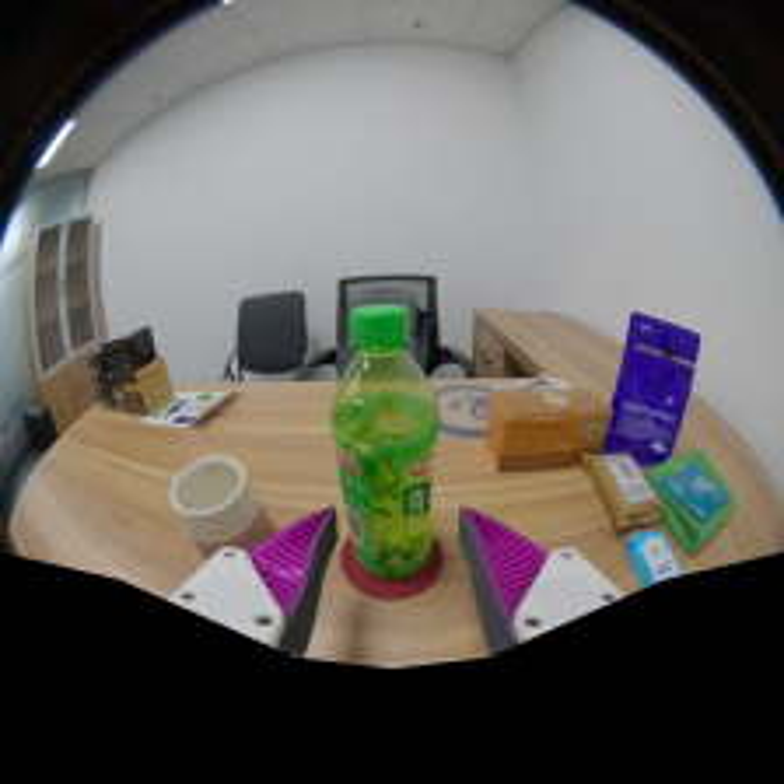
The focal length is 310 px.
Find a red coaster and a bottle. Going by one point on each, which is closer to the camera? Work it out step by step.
Red coaster: at (355, 572), depth ≈ 21.9 cm
Bottle: at (386, 411), depth ≈ 14.3 cm
Depths: 14.3 < 21.9
Closer to the camera: bottle
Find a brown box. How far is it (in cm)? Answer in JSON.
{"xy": [526, 428], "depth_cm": 30.1}
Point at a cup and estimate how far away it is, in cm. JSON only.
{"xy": [215, 495], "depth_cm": 23.9}
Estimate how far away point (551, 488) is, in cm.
29.5
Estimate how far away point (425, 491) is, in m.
0.170
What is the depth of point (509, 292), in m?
1.541
